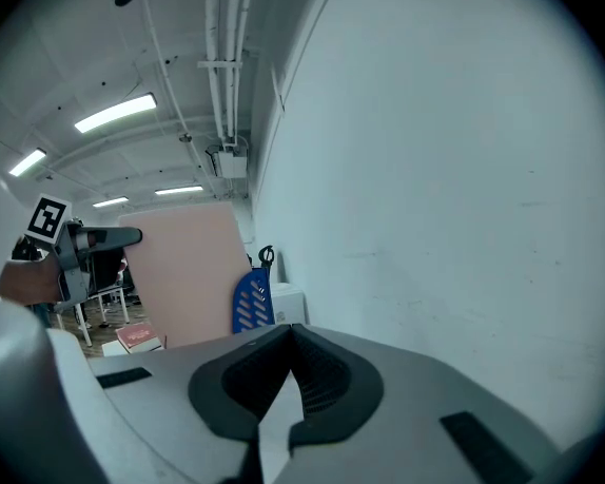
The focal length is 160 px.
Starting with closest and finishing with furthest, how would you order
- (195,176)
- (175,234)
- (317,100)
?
(175,234) → (317,100) → (195,176)

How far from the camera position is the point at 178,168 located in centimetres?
326.7

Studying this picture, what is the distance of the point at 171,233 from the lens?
0.802 ft

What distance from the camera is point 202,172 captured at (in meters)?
3.772

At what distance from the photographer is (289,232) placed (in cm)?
119.5

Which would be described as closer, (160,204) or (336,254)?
(336,254)

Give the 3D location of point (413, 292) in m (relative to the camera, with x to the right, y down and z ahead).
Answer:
(0.249, 0.111, 0.308)

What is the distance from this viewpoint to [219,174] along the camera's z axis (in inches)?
124.84

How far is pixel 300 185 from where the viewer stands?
2.855 feet

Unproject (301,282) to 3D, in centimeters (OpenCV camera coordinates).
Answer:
(-0.2, 26.5, 103.1)

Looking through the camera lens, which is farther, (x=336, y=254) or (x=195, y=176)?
(x=195, y=176)

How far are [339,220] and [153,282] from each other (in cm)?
55.4

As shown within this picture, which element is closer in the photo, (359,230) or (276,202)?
(359,230)

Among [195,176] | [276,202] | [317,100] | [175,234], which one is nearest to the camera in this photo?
[175,234]

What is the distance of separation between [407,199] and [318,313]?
0.707m

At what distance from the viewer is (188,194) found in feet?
14.065

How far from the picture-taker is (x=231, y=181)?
4.140 meters

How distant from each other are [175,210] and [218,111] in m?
2.010

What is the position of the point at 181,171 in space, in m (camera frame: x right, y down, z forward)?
(-3.222, -1.939, 3.435)

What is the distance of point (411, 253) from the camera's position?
313 mm

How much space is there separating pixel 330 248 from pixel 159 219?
566mm

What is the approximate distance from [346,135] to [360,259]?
0.403 metres

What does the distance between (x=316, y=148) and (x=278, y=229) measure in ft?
3.239
